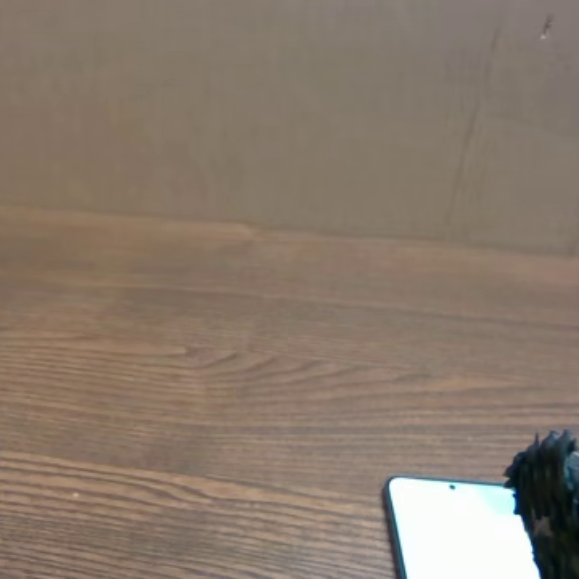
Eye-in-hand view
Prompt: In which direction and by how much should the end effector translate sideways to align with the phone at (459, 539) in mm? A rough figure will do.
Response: From here, 116 mm right.

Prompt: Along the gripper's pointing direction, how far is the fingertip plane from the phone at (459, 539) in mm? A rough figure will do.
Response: It's 115 mm.

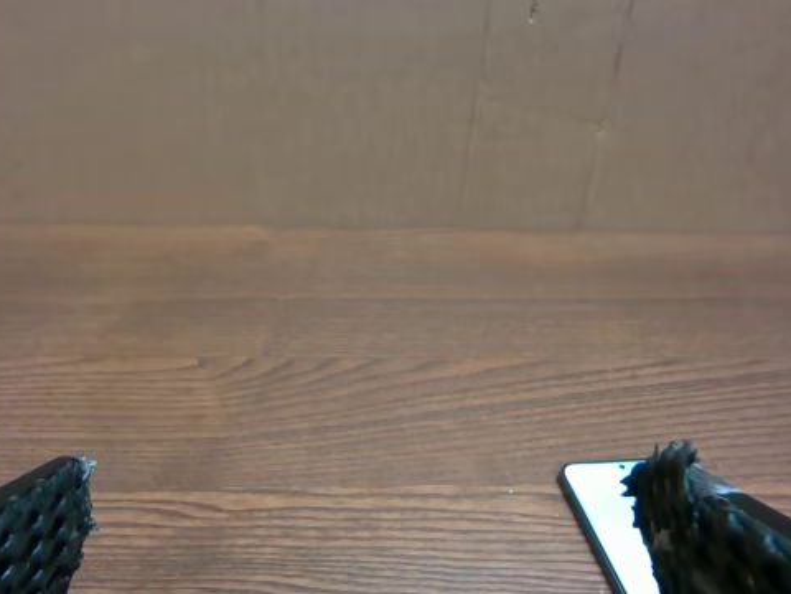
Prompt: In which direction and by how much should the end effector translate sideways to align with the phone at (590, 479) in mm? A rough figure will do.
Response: From here, 138 mm right.

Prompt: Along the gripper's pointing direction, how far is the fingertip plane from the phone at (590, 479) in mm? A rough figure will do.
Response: It's 157 mm.

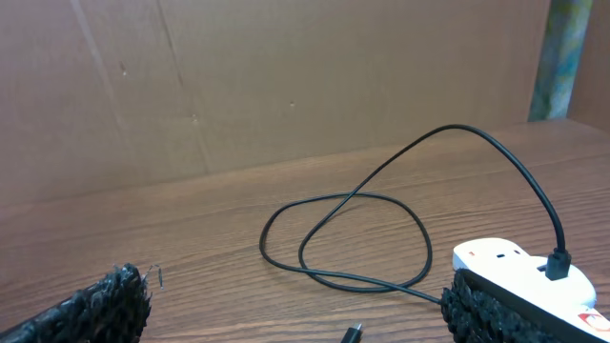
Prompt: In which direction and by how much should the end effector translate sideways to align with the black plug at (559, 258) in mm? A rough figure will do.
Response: From here, 124 mm right.

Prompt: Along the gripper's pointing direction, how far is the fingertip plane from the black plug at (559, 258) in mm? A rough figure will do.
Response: It's 46 mm.

